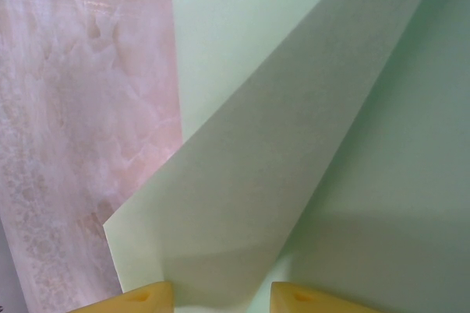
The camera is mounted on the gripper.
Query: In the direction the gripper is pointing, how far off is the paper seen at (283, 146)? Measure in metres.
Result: 0.008 m
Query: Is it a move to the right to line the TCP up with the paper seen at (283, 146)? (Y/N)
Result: Y
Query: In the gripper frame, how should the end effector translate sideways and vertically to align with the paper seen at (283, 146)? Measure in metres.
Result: right 0.016 m / up 0.045 m
